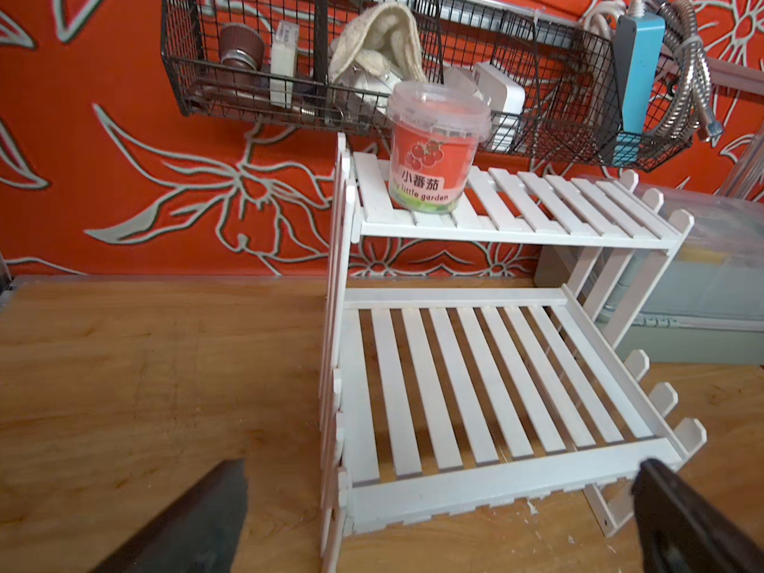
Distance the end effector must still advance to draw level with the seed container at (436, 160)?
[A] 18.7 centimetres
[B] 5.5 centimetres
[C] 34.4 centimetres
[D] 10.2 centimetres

A

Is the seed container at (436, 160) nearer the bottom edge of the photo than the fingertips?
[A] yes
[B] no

B

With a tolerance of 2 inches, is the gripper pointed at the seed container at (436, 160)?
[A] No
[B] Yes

B

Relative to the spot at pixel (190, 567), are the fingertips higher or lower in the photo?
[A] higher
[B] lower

A

